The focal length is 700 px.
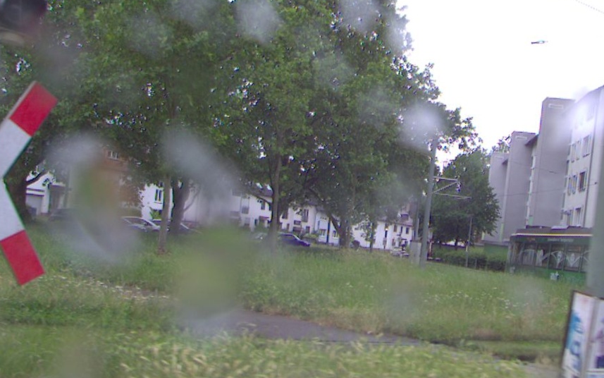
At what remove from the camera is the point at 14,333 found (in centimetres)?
768

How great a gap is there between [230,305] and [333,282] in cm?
499

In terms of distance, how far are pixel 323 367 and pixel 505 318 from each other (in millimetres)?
8426

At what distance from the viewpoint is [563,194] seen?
191 ft

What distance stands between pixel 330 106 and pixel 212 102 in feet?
45.2

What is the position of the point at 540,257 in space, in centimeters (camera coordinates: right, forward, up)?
(1265, 3589, -347)

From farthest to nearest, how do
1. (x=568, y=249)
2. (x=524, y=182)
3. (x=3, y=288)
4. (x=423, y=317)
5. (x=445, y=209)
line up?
(x=524, y=182) > (x=445, y=209) > (x=568, y=249) > (x=423, y=317) > (x=3, y=288)

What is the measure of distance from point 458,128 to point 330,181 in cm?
905

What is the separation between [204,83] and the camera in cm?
1887

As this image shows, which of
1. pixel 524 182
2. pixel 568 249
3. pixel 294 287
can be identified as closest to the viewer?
pixel 294 287

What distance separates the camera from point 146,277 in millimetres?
14430

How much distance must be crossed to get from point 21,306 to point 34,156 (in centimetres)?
2119

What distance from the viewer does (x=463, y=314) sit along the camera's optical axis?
12353 mm

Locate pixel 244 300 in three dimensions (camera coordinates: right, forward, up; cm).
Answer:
(-104, 1268, -197)

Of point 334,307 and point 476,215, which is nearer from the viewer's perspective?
point 334,307

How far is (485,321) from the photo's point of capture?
12.7 metres

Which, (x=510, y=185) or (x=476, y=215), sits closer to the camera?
(x=476, y=215)

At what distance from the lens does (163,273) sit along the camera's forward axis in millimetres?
14248

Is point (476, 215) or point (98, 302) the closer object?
point (98, 302)

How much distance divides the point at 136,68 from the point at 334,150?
2133 cm

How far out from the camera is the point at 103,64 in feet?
64.4

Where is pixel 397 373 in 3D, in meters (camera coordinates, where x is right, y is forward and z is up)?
(0.87, 6.21, -1.63)

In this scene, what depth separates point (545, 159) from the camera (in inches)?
2310
